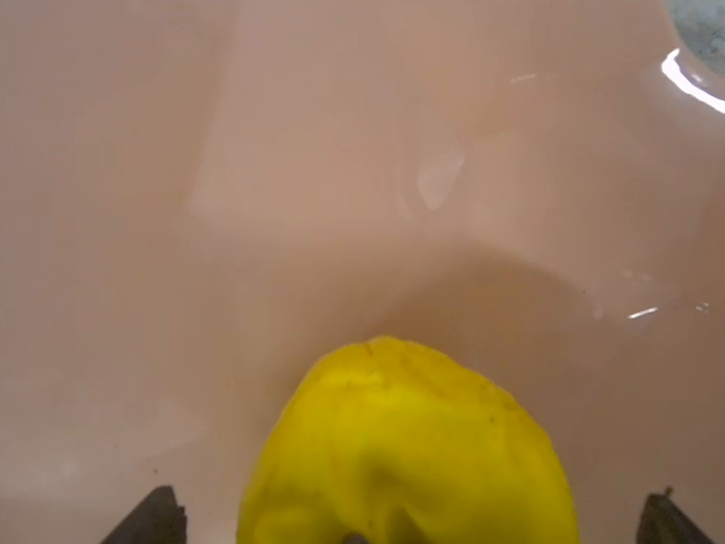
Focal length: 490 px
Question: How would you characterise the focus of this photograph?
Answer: Soft and slightly blurred.

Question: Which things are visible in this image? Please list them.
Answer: A lumpy yellow object, a glossy pinkish-beige surface and two dark gripper tips are visible.

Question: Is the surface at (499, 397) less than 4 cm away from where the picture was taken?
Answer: no

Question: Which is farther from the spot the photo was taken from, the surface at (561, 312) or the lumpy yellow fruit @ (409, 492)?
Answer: surface at (561, 312)

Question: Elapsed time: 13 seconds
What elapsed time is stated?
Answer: The stated elapsed time is 13 seconds.

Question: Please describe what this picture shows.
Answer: The picture shows a rounded, uneven yellow object resting on a shiny pinkish-beige surface, with dark gripper tips at the lower edge.

